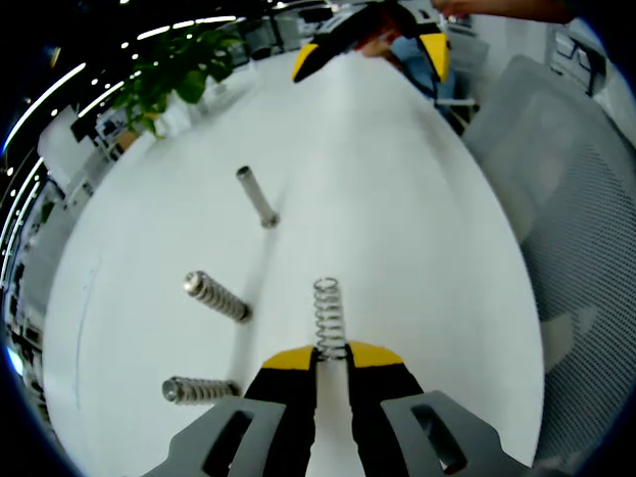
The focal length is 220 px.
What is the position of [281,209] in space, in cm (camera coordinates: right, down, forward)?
(-3.3, -2.6, 19.1)

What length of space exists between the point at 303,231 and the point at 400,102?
0.290 meters

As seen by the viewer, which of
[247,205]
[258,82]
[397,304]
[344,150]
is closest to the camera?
[397,304]

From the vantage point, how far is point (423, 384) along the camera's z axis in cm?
9.4

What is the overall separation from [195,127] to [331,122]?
14.96 inches

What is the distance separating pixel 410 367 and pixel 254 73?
112.5 centimetres

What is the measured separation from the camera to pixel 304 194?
0.644 feet

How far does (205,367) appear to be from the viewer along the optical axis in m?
0.122

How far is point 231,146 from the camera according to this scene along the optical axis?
0.294 meters

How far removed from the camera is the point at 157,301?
0.528 ft

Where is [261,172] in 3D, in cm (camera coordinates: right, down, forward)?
(-6.4, -7.5, 23.2)

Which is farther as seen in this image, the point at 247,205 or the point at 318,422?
the point at 247,205

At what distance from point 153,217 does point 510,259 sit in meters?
0.406

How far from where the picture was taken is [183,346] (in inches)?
5.21

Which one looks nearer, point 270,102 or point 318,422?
point 318,422

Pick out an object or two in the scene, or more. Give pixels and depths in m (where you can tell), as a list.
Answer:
- loose spring (329, 318): 0.127 m
- grey mesh chair (576, 199)

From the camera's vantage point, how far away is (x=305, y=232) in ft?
0.562

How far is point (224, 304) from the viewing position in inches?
4.60
